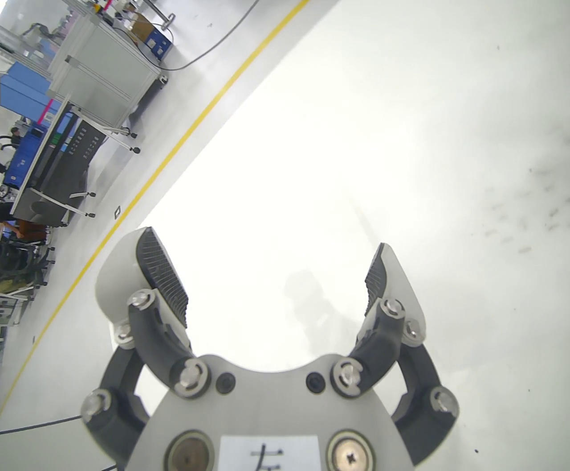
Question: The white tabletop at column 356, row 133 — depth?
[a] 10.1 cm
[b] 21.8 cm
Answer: [b] 21.8 cm

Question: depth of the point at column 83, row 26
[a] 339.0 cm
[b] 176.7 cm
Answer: [b] 176.7 cm

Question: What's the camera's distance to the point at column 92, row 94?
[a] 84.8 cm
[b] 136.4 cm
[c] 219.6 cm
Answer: [c] 219.6 cm

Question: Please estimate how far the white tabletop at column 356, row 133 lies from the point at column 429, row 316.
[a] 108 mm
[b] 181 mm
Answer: [b] 181 mm

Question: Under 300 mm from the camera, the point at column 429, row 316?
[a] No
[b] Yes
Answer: [b] Yes

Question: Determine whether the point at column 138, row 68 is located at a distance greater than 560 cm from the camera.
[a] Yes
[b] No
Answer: [b] No

